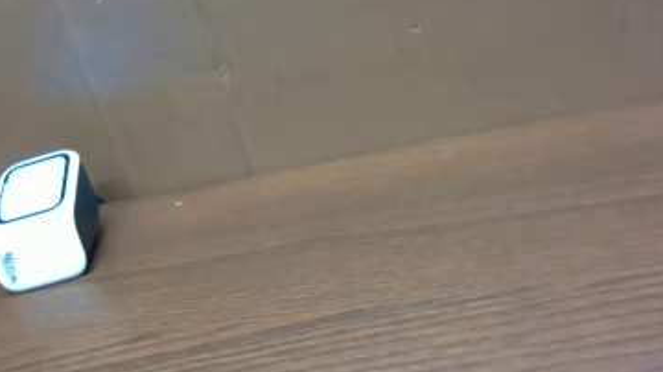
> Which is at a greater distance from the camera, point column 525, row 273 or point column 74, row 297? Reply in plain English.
Point column 74, row 297 is the farther one.
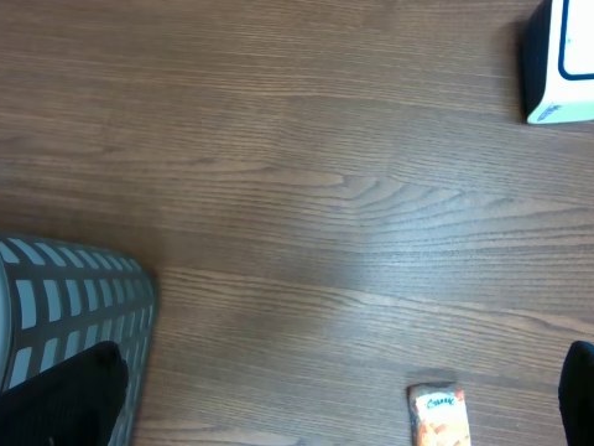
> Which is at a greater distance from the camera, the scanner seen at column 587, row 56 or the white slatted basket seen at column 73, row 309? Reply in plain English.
The scanner is the farther one.
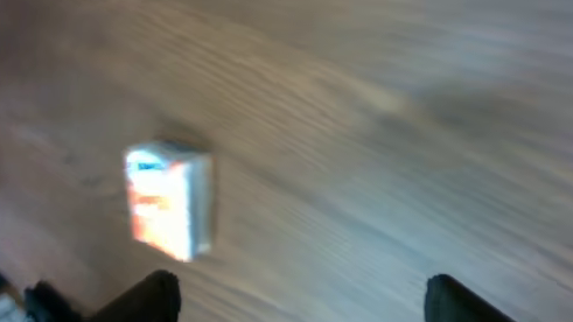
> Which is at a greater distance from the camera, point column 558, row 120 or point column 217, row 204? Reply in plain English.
Point column 217, row 204 is the farther one.
